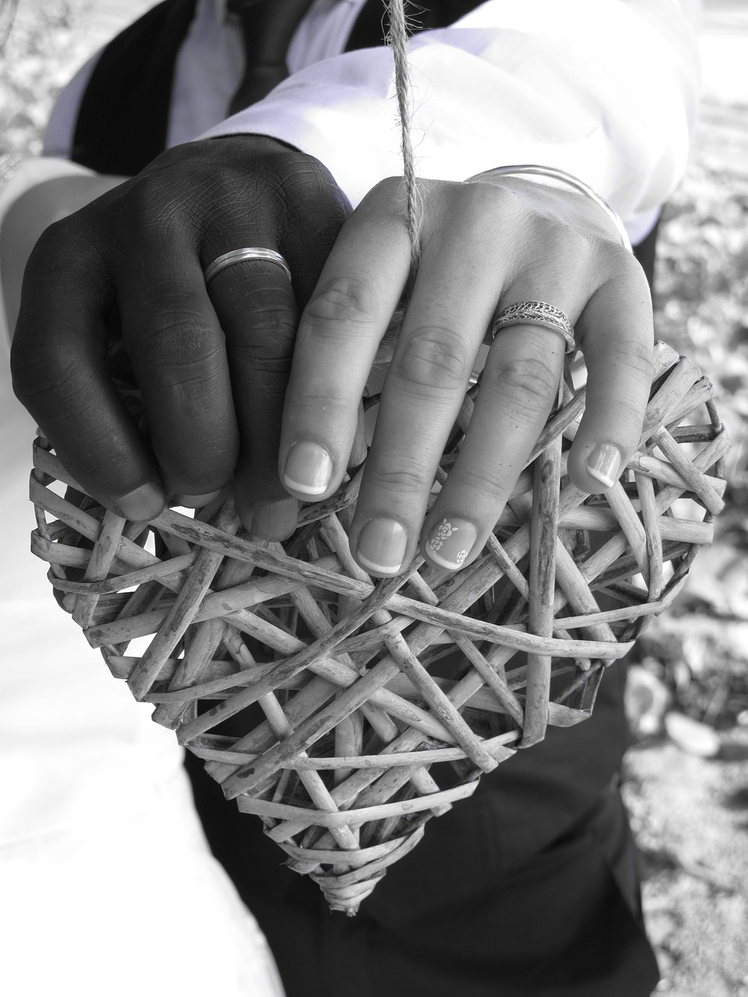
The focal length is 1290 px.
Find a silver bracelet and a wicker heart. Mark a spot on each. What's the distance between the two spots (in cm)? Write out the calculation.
Silver bracelet: pixel (559, 178), depth: about 34.3 cm
Wicker heart: pixel (385, 633), depth: about 28.4 cm
Gap across the image: about 12.4 cm
Depth gap = 34.3 - 28.4 = 5.9 cm
Straight-line distance = sqrt(gap across the image^2 + depth gap^2) = sqrt(12.4^2 + 5.9^2) = 13.7 cm
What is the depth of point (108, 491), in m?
0.276
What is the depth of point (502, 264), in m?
0.283
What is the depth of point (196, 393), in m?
0.272
